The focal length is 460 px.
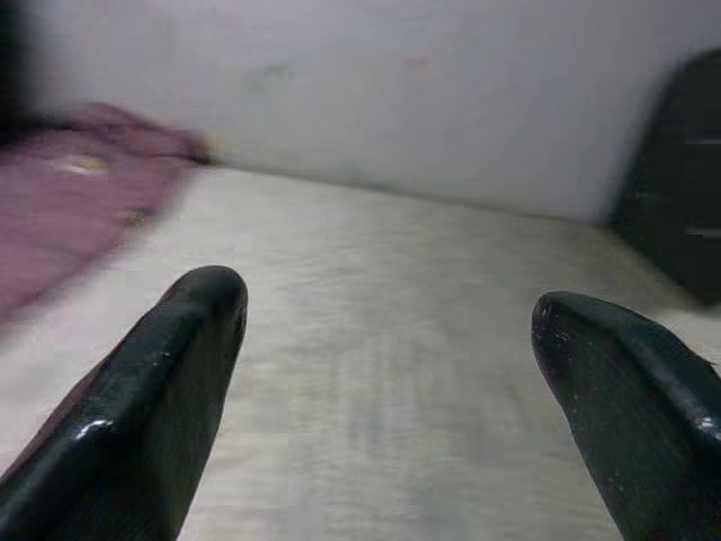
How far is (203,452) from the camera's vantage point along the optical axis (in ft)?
0.266

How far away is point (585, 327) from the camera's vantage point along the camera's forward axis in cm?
8.1

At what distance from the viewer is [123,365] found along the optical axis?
63 millimetres

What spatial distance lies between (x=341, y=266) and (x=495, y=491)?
21.42 inches

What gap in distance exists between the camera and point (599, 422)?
0.253ft

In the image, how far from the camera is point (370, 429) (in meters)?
0.588

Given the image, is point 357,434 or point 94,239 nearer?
point 357,434

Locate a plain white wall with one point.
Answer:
(395, 90)

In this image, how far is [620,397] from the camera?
0.071 meters

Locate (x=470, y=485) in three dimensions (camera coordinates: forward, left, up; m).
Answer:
(0.537, -0.129, -0.256)

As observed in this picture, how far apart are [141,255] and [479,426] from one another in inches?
27.19

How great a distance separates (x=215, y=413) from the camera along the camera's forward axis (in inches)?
3.48

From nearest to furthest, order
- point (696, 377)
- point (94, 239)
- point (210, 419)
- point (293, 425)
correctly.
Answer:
point (696, 377)
point (210, 419)
point (293, 425)
point (94, 239)

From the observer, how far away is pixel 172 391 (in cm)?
6.4

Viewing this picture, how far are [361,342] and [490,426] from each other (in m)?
0.238

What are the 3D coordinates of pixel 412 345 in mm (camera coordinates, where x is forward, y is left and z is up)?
(765, -85, -128)

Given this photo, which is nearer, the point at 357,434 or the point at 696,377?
the point at 696,377

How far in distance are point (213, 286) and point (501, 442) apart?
0.602 metres
